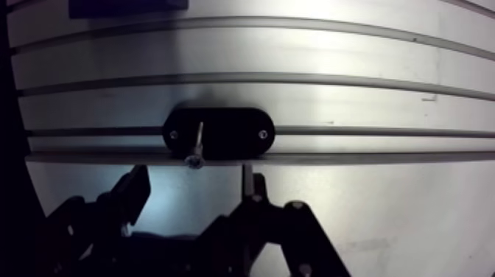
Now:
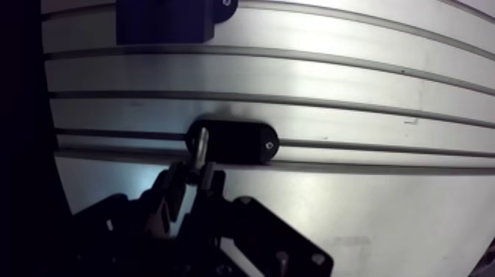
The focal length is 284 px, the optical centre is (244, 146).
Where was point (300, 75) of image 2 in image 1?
[295, 46]
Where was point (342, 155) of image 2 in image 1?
[353, 143]
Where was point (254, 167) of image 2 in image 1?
[247, 162]
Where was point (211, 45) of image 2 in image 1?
[188, 18]
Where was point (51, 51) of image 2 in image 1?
[18, 45]
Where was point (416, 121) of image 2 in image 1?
[436, 98]
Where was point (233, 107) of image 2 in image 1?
[216, 90]
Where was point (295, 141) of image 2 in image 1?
[294, 129]
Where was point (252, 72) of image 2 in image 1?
[237, 46]
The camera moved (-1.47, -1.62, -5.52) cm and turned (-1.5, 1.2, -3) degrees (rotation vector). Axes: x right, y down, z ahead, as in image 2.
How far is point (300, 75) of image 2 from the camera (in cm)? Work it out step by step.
Same point in image 1: (295, 46)
Lens distortion: too large to triangulate
Depth by eye ≈ 28.7 cm
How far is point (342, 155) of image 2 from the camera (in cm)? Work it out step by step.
Same point in image 1: (353, 143)
Lens distortion: too large to triangulate
Depth by eye ≈ 32.9 cm
